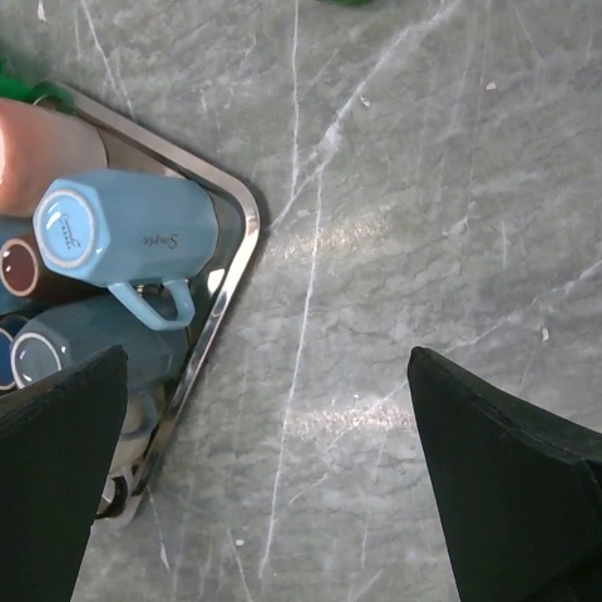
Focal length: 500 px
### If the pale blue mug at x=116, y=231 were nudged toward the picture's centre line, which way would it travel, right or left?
right

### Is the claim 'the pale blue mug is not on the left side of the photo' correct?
no

